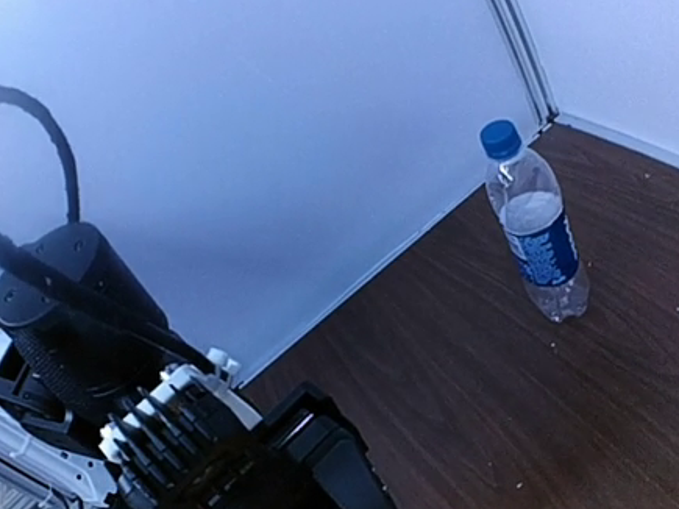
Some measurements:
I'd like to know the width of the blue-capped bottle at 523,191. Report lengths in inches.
My estimate is 2 in.
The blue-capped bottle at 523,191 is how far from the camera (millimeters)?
About 415 mm from the camera.
